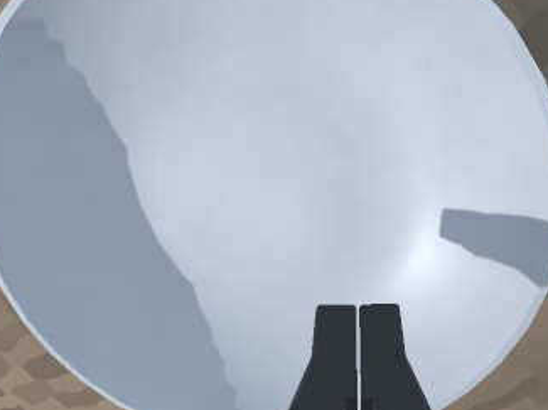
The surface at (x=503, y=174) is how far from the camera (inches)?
~4.0 inches
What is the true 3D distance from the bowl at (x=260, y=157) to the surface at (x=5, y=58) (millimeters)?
~75 millimeters
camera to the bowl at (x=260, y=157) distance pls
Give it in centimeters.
~13.0 centimeters
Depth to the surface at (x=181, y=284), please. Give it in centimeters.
~15.3 centimeters
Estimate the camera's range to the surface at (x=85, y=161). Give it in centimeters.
~13.1 centimeters
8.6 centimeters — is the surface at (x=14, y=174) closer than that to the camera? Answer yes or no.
no
